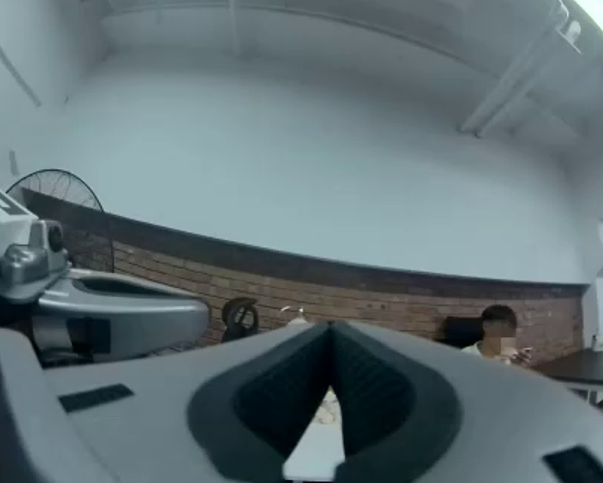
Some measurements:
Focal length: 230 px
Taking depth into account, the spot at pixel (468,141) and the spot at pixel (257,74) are 1.97 meters apart.
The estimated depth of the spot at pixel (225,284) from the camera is 1.34 meters.
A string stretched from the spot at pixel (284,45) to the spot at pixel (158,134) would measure 1.27 meters.
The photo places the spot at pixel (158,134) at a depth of 1.40 meters.
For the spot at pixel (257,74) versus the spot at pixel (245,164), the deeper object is the spot at pixel (257,74).
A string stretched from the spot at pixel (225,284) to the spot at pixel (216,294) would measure 0.08 meters.
